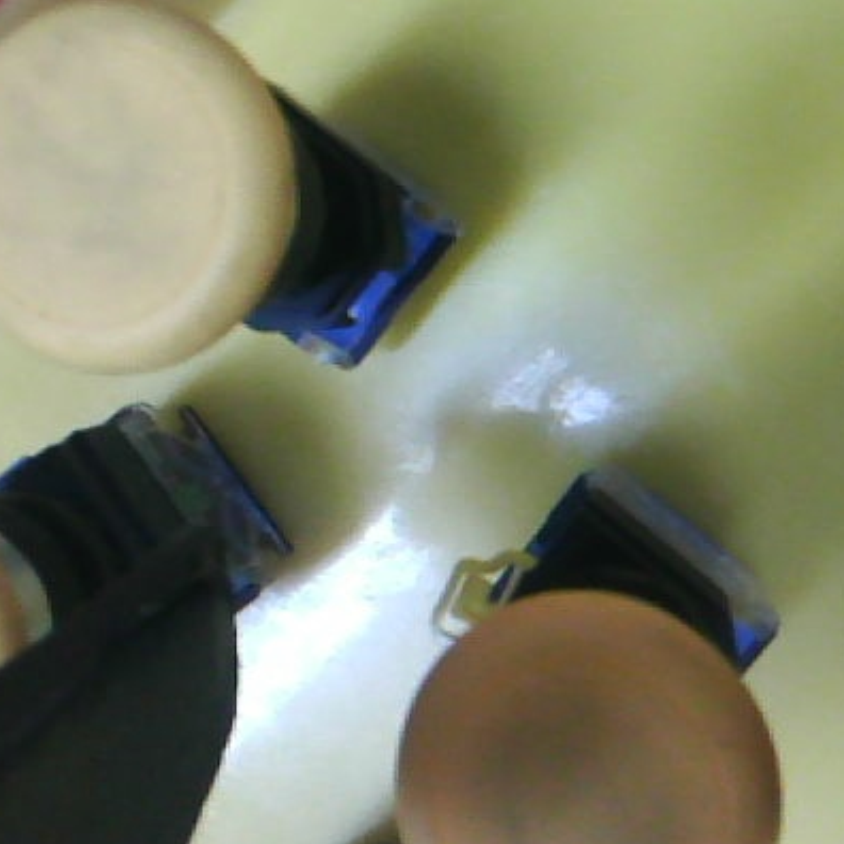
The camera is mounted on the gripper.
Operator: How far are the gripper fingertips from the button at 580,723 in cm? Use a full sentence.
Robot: From the fingertips, the distance to the button at 580,723 comes to 2.1 cm.
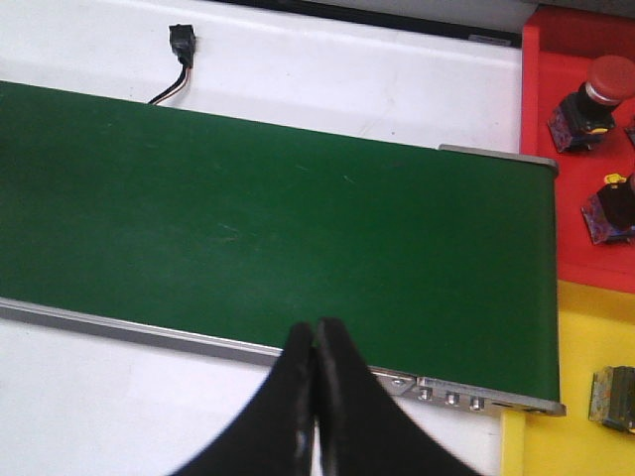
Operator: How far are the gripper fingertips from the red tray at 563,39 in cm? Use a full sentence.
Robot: From the fingertips, the distance to the red tray comes to 43.0 cm.
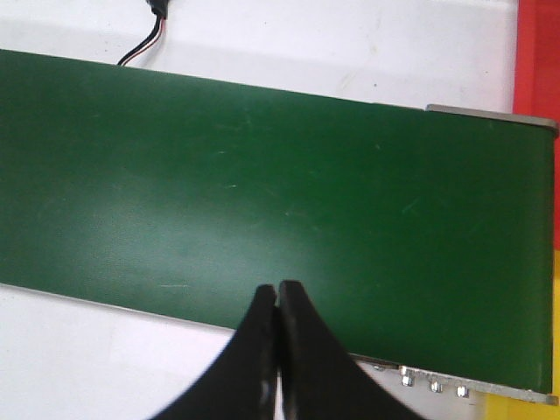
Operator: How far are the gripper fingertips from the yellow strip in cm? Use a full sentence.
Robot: From the fingertips, the distance to the yellow strip comes to 21.5 cm.
